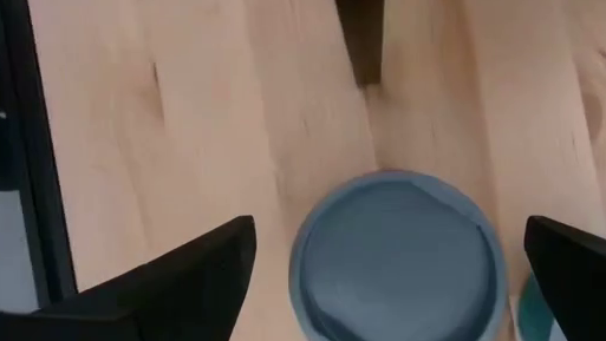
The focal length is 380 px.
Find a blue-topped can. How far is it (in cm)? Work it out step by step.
Pixel: (397, 274)
Opposite edges: (290, 272), (505, 272)
Span in the image = 505 − 290 = 215 px
True span ≈ 6.5 cm
Distance = focal length × true span ÷ span in the image = 380 × 6.5 ÷ 215 = 11.5 cm
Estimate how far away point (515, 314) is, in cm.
16.3
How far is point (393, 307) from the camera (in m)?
0.120
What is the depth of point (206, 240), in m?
0.086
